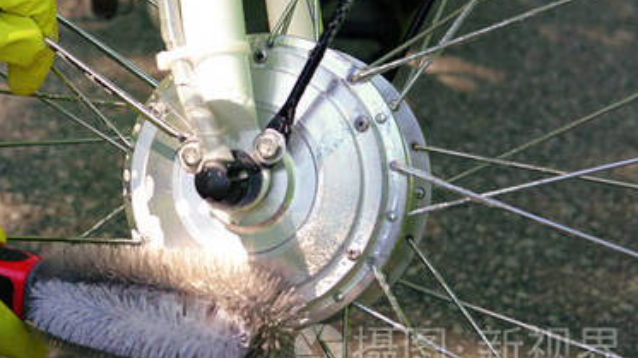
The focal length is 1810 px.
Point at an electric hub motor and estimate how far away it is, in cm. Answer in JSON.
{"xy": [301, 190], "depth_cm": 87.7}
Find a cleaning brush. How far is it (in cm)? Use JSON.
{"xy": [142, 304], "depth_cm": 83.2}
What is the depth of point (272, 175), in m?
0.87
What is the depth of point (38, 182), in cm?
136.2
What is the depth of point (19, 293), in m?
0.88
